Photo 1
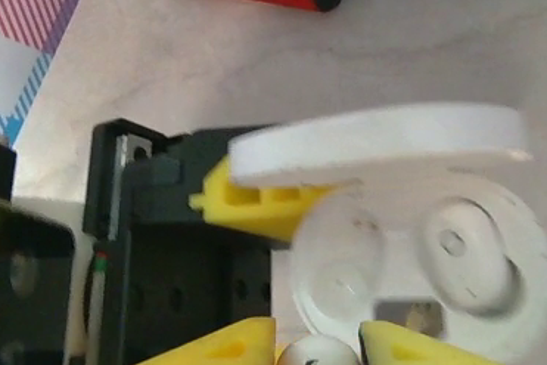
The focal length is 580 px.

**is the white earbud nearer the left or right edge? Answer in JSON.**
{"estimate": "right"}

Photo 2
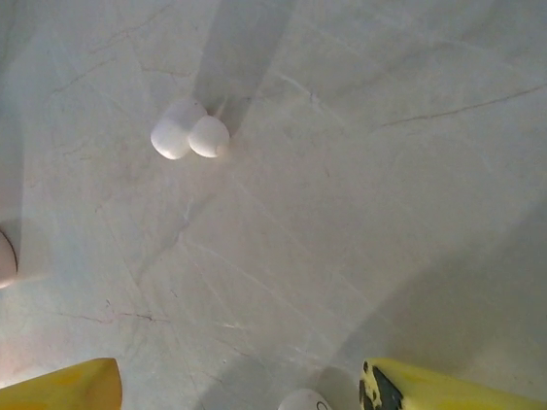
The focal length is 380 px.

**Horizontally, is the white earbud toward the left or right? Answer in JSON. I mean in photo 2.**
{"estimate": "left"}

